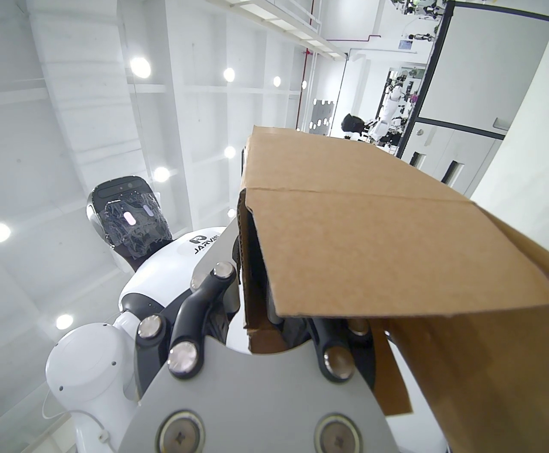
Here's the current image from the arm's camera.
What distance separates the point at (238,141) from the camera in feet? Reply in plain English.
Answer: Maybe 16.6ft.
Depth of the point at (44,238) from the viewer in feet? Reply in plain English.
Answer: I'd estimate 8.4ft.
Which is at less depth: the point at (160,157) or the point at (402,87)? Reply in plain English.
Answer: The point at (402,87), by the look of it.
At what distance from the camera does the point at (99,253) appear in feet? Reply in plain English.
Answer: It's 10.6ft away.
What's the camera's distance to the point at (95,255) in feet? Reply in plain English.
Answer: 10.4ft, roughly.
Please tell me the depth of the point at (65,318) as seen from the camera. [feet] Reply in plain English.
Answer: About 9.9ft.
